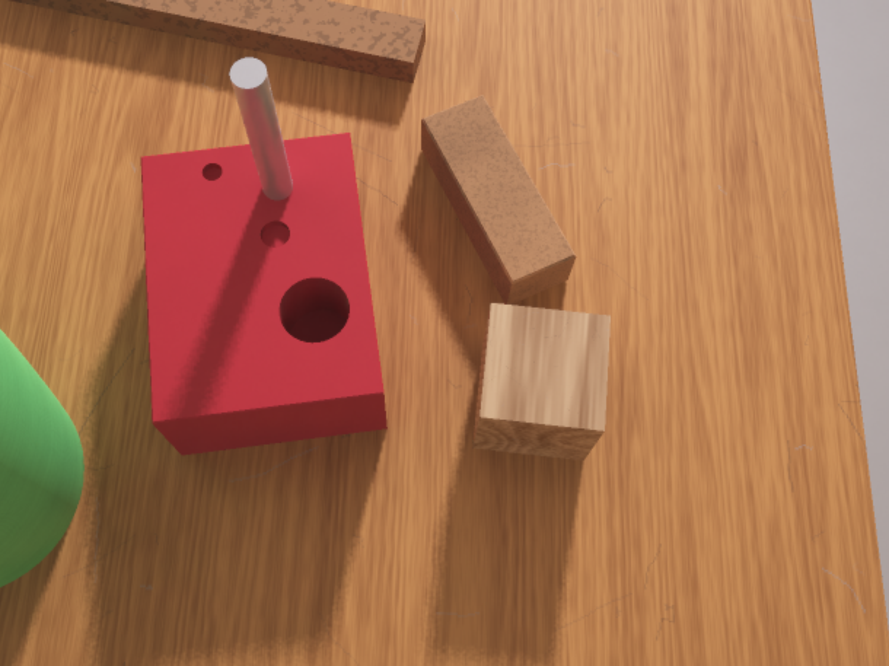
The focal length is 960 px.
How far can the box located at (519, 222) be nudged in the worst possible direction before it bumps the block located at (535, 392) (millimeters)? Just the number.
16

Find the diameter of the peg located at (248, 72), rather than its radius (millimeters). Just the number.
11

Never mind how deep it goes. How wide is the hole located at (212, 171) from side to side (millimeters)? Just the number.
7

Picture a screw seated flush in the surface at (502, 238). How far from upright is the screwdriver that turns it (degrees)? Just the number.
0

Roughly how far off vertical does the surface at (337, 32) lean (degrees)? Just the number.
90

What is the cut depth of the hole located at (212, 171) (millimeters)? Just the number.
3

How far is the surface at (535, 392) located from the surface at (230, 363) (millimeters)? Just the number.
100

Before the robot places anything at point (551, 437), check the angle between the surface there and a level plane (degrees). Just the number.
90

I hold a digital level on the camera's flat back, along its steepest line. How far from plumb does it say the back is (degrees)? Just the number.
69

